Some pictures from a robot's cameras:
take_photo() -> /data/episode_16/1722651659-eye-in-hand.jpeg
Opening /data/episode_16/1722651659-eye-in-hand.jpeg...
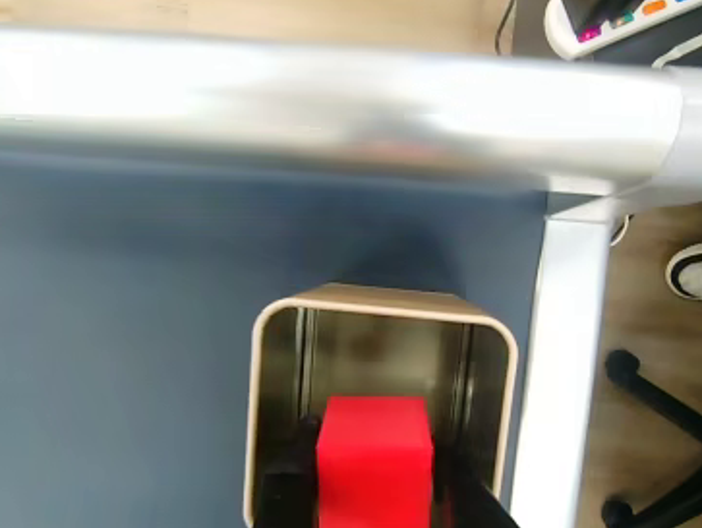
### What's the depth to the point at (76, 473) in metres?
0.242

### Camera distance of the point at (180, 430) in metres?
0.240

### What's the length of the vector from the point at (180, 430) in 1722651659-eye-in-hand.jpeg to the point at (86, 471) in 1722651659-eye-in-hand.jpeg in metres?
0.053

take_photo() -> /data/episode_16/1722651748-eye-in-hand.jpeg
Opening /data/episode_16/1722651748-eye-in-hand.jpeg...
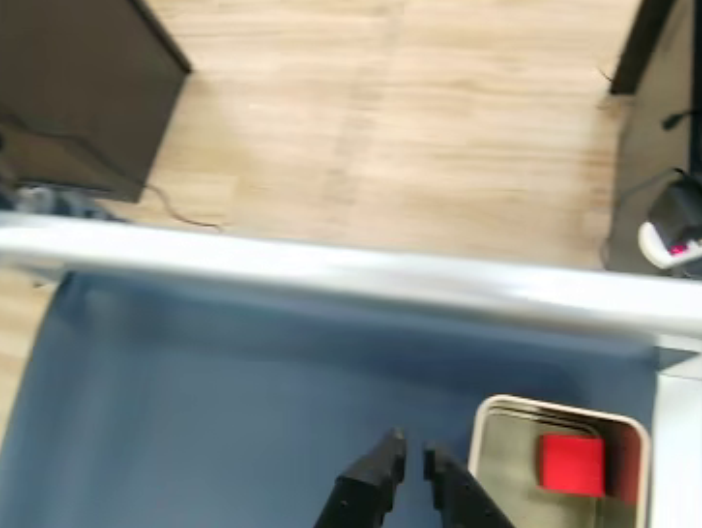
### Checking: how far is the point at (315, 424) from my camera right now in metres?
0.323

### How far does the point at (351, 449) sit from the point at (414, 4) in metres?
1.259

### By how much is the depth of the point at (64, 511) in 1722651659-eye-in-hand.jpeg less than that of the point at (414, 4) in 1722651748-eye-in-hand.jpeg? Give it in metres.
1.052

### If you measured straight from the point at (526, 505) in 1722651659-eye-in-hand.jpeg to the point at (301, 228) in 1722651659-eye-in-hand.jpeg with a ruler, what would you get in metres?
0.181

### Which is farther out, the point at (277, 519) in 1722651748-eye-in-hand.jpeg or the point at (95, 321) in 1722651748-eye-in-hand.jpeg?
point at (95, 321) in 1722651748-eye-in-hand.jpeg

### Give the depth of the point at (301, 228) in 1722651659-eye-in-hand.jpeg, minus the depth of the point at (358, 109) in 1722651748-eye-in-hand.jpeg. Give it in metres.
-0.971

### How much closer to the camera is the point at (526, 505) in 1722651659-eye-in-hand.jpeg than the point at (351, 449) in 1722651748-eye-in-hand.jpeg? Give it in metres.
0.088

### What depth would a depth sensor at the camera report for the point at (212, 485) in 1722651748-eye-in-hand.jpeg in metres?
0.323

